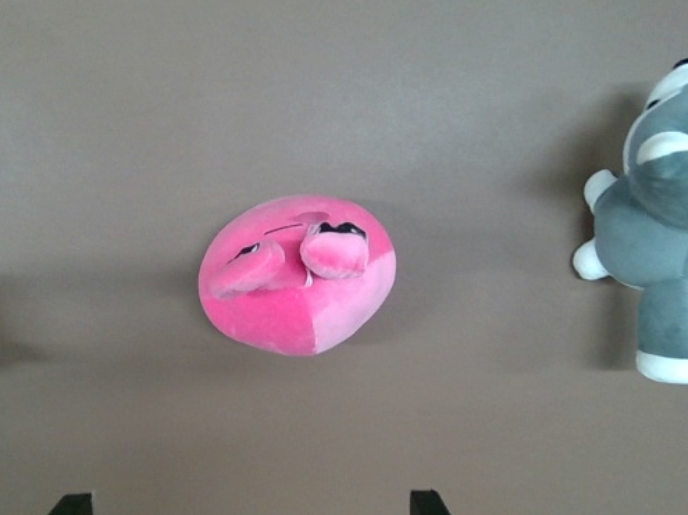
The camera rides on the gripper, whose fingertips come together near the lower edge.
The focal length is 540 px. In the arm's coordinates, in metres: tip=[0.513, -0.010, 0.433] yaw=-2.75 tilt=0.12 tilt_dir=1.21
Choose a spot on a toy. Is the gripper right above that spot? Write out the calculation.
Toy: at (299, 274)
Going straight down, the gripper lands at: (300, 308)
Gap right in the image ~ 0.000 m
Gap up in the image ~ 0.029 m
Image right, in the arm's axes = (cos(yaw), sin(yaw)) = (cos(-2.75), sin(-2.75)) = (-0.924, -0.382)
Image up, in the arm's axes = (-sin(yaw), cos(yaw)) = (0.382, -0.924)
Move = gap right * image right + gap up * image up = 0.000 * (-0.924, -0.382) + 0.029 * (0.382, -0.924) = (0.011, -0.027) m
New position = tip + move = (0.513, -0.010) + (0.011, -0.027) = (0.524, -0.037) m
Length of the move = sqrt(0.011**2 + (-0.027)**2) = 0.029 m
Lined up (within 0.02 m)? 0.029 >= 0.02, so no
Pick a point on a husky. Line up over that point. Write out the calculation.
Husky: at (659, 207)
Going straight down, the gripper lands at: (300, 308)
Gap right in the image ~ 0.297 m
Gap up in the image ~ 0.080 m
Image right, in the arm's axes = (cos(yaw), sin(yaw)) = (cos(-2.75), sin(-2.75)) = (-0.924, -0.382)
Image up, in the arm's axes = (-sin(yaw), cos(yaw)) = (0.382, -0.924)
Move = gap right * image right + gap up * image up = 0.297 * (-0.924, -0.382) + 0.080 * (0.382, -0.924) = (-0.244, -0.187) m
New position = tip + move = (0.513, -0.010) + (-0.244, -0.187) = (0.269, -0.197) m
Length of the move = sqrt((-0.244)**2 + (-0.187)**2) = 0.307 m
Lined up already (within 0.02 m)? 0.307 >= 0.02, so no
